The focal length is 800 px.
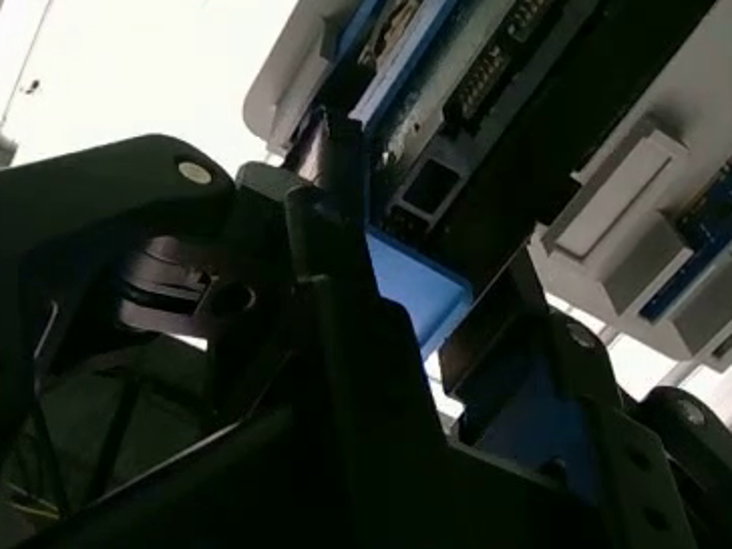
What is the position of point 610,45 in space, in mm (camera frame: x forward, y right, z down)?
(108, 33, -31)

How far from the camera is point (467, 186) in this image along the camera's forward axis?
0.387ft

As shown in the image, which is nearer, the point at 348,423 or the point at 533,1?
the point at 348,423

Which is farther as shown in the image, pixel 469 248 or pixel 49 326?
pixel 469 248

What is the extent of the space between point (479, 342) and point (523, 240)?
0.02 m

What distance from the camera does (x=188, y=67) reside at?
268 millimetres

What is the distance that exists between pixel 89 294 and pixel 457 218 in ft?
0.18

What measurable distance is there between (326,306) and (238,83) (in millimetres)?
197

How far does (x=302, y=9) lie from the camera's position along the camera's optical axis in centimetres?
25.4

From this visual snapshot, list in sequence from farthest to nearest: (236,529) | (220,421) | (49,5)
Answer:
(49,5) > (220,421) > (236,529)

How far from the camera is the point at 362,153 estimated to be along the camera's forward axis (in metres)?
0.14

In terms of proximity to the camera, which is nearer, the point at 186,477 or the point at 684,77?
the point at 186,477

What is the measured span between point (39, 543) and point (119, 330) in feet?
0.14

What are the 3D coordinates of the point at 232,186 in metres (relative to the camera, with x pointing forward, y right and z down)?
(0.108, -0.018, -0.012)

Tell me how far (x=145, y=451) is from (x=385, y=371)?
1.39 metres

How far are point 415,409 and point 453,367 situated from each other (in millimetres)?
54

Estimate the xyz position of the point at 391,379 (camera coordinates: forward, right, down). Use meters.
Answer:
(0.085, 0.003, 0.011)

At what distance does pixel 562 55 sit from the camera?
4.32 inches

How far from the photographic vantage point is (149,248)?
10.1cm

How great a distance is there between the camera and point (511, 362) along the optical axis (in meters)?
0.12

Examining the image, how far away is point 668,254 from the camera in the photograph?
10.91 inches

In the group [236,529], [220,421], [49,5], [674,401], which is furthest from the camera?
[49,5]

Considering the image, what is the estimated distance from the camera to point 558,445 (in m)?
0.10
